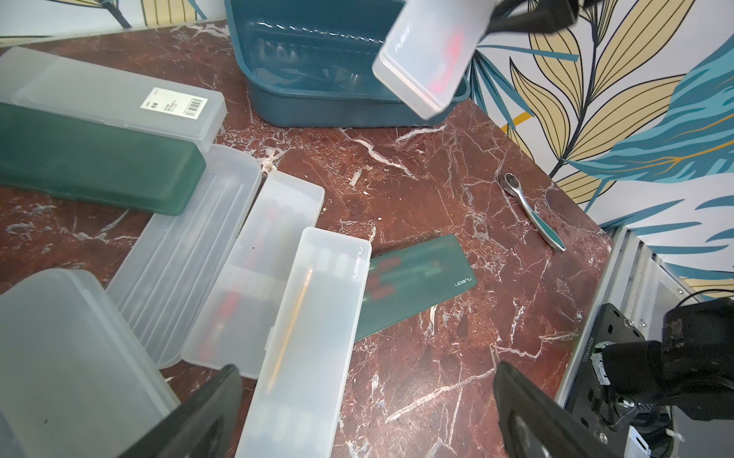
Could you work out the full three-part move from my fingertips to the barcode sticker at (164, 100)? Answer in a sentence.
In the end effector's own frame, reaching the barcode sticker at (164, 100) takes a move of 8.7 inches left, 3.0 inches up and 9.7 inches forward.

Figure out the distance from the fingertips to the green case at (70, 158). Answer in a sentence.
The distance separating the green case at (70, 158) from the fingertips is 12.5 inches.

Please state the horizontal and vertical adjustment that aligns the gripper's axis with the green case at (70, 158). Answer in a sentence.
The sideways and vertical offset from the gripper's axis to the green case at (70, 158) is 10.5 inches left and 1.4 inches up.

